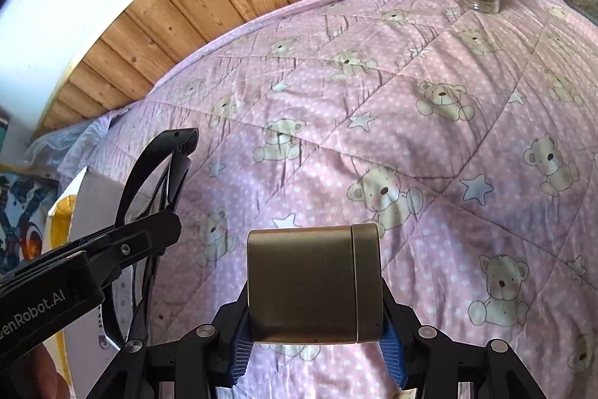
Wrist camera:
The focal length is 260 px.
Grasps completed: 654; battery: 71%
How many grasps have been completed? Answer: 654 grasps have been completed.
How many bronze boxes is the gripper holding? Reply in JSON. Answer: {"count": 1}
Looking at the picture, what's the actual width of the bronze metal tin at <313, 285>? Roughly is fine. Spell it out. Answer: five centimetres
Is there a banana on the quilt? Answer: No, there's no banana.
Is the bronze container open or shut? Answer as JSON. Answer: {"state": "shut"}
